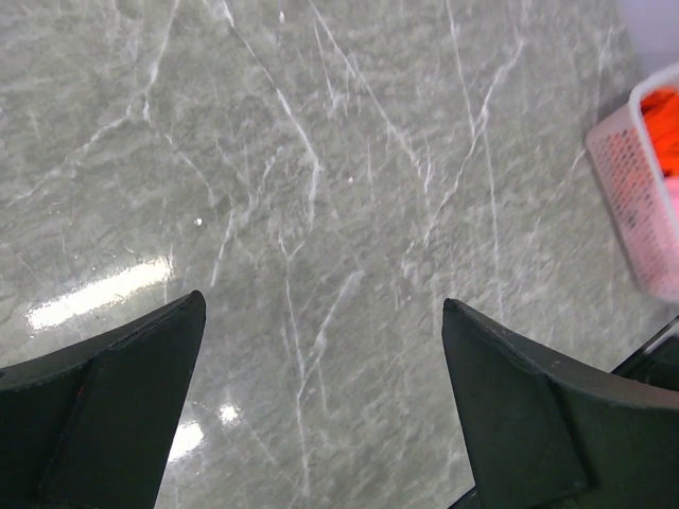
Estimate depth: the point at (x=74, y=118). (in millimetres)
386 mm.
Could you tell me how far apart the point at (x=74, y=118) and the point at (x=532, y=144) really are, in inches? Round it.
22 in.
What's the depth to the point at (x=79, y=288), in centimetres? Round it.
38 cm.
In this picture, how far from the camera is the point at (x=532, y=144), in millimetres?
597 mm.
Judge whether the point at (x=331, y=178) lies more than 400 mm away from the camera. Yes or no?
Yes.
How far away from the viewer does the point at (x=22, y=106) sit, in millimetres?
372 mm.
